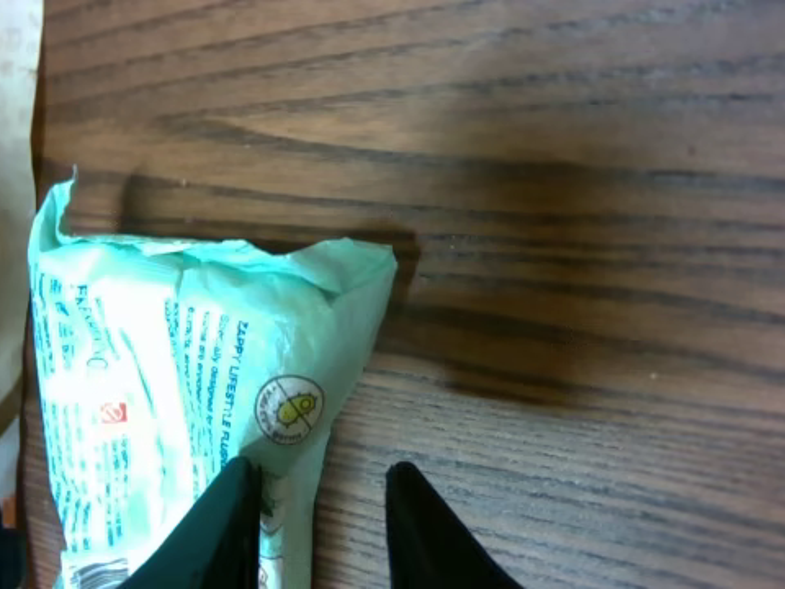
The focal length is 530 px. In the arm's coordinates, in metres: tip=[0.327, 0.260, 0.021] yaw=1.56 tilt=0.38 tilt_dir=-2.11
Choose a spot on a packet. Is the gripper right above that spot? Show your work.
Packet: at (203, 336)
Spot straight below the gripper: (376, 417)
Offset right in the picture ≈ -0.023 m
Offset up in the picture ≈ 0.027 m
Picture right, in the arm's axes = (cos(yaw), sin(yaw)) = (cos(1.56), sin(1.56)) = (0.011, 1.000)
Picture up, in the arm's axes = (-sin(yaw), cos(yaw)) = (-1.000, 0.011)
Move = offset right × picture right + offset up × picture up = -0.023 × (0.011, 1.000) + 0.027 × (-1.000, 0.011) = (-0.027, -0.023) m
Goal = tip + move = (0.327, 0.260) + (-0.027, -0.023) = (0.300, 0.237) m
Distance to move = √((-0.027)² + (-0.023)²) = 0.035 m
Lined up (within 0.02 m)? 0.035 ≥ 0.02, so no
